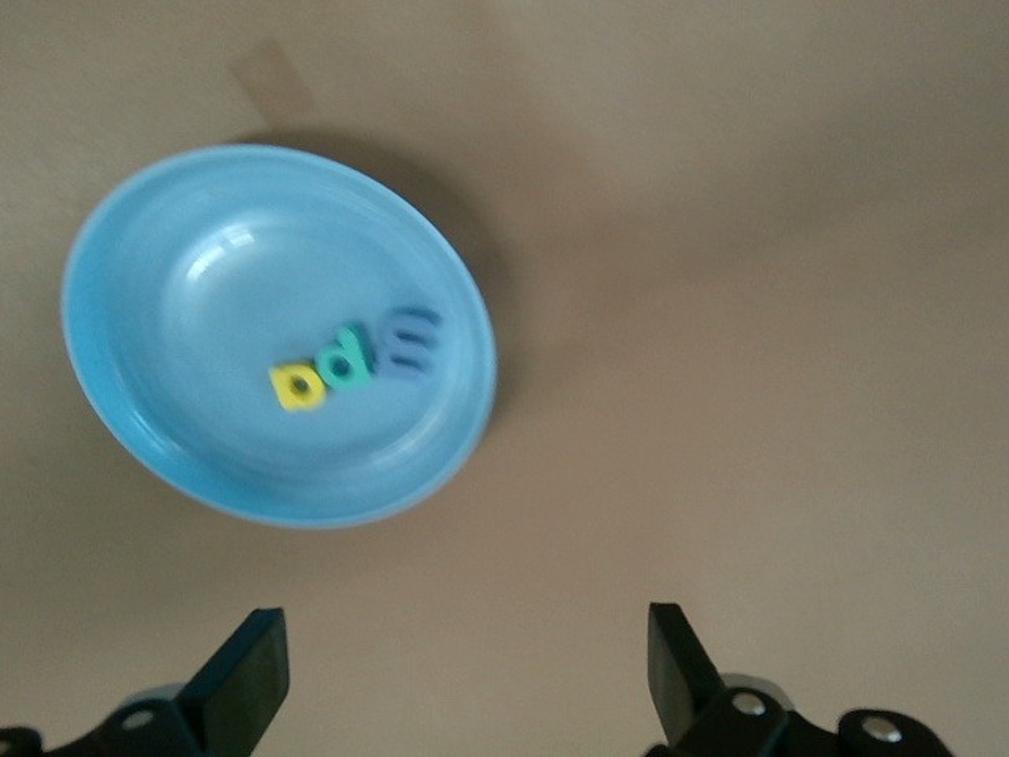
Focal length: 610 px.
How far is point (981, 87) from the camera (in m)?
0.267
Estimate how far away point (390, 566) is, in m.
0.385
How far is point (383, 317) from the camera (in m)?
0.300
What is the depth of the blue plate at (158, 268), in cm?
26.9
